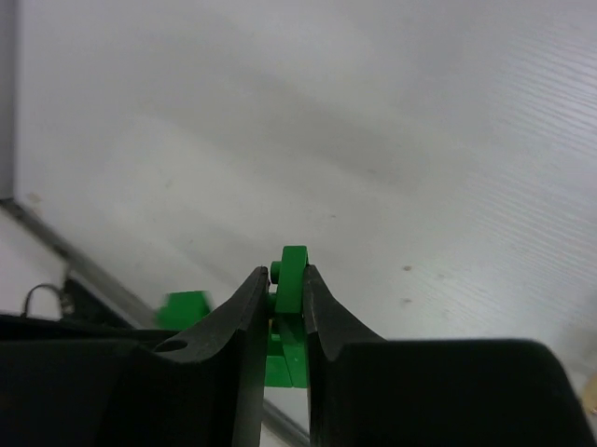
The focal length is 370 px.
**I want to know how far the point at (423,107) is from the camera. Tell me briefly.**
10 inches or so.

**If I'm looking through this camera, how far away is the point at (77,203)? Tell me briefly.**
Its depth is about 18 inches.

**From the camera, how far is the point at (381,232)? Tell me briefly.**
Depth: 11 inches.

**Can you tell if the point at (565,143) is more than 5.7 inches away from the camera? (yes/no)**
yes

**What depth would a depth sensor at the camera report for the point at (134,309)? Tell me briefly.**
18 inches from the camera.

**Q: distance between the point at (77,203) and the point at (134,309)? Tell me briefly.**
Roughly 6 inches.

